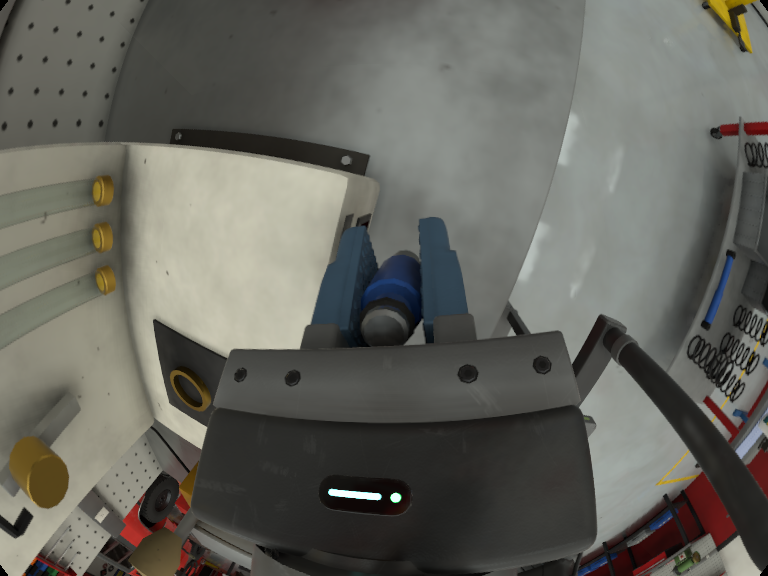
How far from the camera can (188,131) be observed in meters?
0.26

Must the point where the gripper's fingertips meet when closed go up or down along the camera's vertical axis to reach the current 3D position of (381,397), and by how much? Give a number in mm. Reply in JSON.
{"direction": "down", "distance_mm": 40}

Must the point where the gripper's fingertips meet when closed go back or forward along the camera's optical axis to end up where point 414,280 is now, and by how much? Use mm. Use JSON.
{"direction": "back", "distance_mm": 30}

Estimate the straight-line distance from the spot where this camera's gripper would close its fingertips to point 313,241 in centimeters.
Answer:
6.2

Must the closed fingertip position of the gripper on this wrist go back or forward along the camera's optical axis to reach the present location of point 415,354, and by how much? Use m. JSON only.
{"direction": "back", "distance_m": 0.064}

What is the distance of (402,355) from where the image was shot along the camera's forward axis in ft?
0.22

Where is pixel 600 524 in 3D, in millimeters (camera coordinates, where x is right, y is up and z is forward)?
(2580, -2818, 1831)

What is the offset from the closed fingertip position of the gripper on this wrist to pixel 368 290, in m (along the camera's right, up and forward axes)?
(-0.012, -0.016, -0.036)

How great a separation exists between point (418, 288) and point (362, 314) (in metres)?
0.02

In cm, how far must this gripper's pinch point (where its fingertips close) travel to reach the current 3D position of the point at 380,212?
15.4

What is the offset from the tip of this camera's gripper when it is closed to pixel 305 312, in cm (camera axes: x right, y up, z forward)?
(-5.9, -3.2, 5.2)

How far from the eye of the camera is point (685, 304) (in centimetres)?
101.5

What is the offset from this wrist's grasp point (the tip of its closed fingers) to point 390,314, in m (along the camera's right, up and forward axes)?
(-0.005, -0.023, -0.052)

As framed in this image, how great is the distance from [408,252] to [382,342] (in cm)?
7.2

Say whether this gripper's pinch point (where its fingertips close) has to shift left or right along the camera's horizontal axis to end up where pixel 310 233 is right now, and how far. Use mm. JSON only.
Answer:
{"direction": "left", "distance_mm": 51}

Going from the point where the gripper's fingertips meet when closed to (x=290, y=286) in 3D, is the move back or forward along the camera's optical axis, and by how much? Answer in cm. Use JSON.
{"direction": "forward", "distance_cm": 4.7}

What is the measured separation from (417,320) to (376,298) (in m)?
0.02

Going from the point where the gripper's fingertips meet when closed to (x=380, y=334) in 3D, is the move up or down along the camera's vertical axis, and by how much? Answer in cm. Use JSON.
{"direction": "down", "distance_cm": 2.9}

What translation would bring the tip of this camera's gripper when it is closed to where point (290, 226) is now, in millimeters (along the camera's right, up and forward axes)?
(-64, 22, 34)

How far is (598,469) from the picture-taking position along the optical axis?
1494 millimetres
